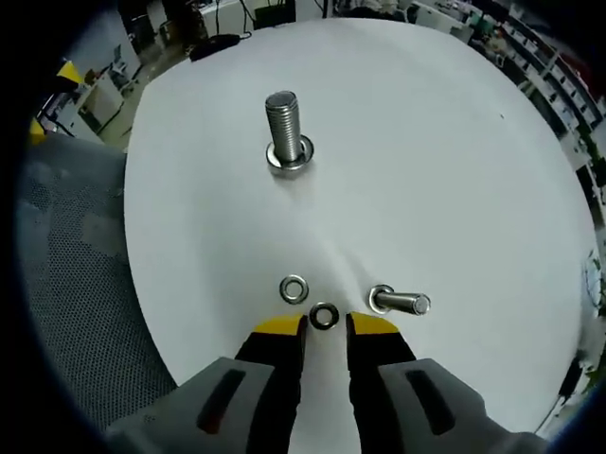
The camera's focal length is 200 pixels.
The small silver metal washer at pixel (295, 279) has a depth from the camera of 13.0 cm.
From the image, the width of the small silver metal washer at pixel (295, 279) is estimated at 1.9 cm.
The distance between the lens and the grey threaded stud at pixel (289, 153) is 13.2 cm.
